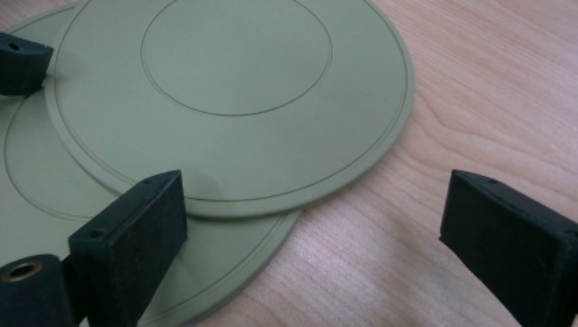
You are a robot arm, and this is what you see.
> How far from the camera would you say the surface at (352, 55) is?
About 0.137 m.
> Give me the depth of the surface at (454, 91).
About 0.146 m.
> Which lies at the greater depth: the surface at (500, 109) or the surface at (329, 127)?
The surface at (500, 109).
